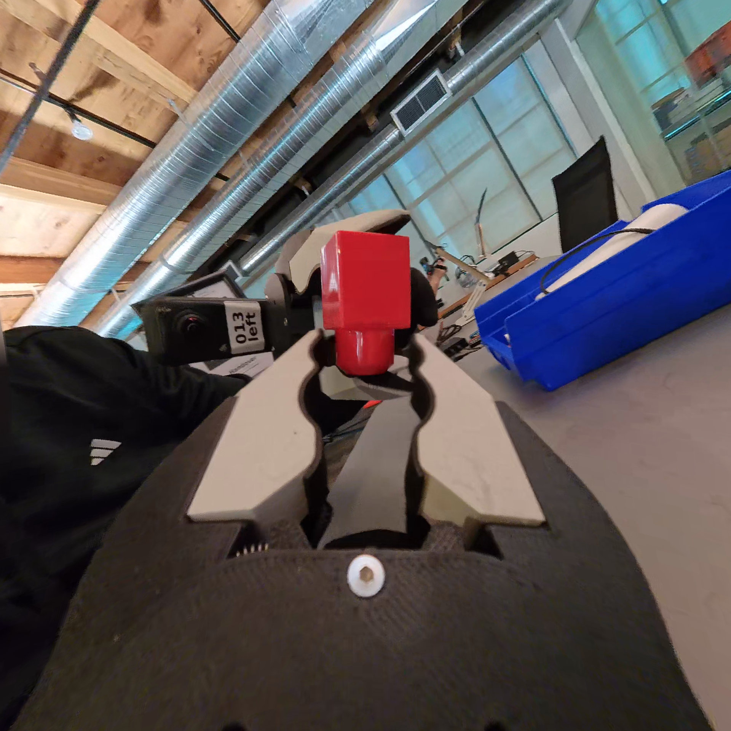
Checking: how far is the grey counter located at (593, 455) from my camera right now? 0.23 m.
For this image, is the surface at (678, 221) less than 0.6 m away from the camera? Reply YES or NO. YES.
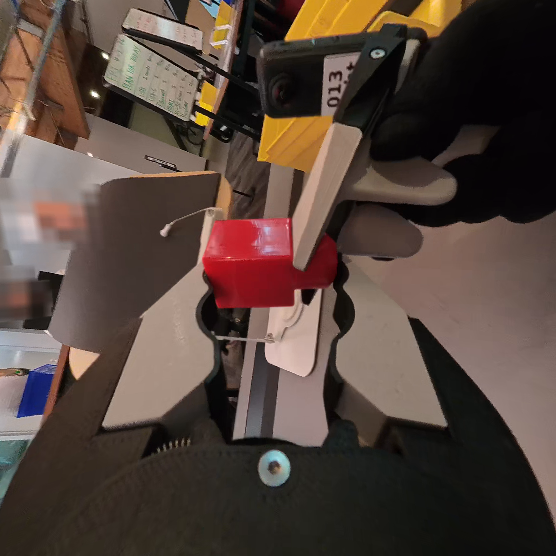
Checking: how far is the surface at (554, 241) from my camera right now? 0.18 m.
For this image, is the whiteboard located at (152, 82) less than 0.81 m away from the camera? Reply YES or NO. NO.
